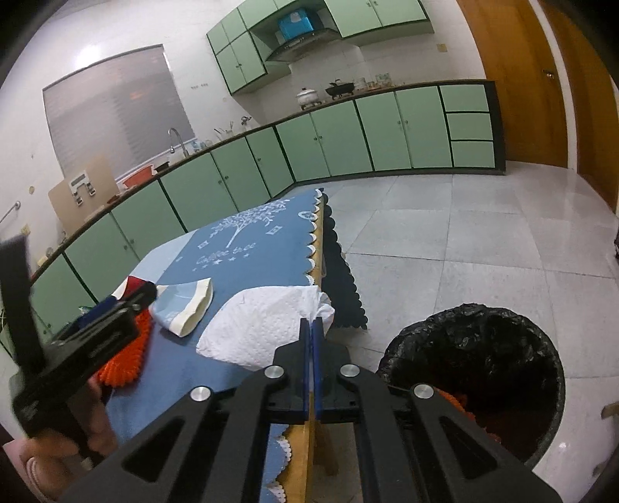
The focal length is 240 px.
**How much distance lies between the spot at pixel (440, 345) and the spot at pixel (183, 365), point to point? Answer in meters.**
I get 0.398 meters.

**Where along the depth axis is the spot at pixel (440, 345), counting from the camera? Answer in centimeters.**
It's about 36.1 centimeters away.

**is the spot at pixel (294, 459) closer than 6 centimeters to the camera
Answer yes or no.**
no

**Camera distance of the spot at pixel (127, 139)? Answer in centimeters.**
145.5 centimeters from the camera.

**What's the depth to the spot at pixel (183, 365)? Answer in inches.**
Estimated at 8.2 inches.

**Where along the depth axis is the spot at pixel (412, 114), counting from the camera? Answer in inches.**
It's about 58.3 inches away.

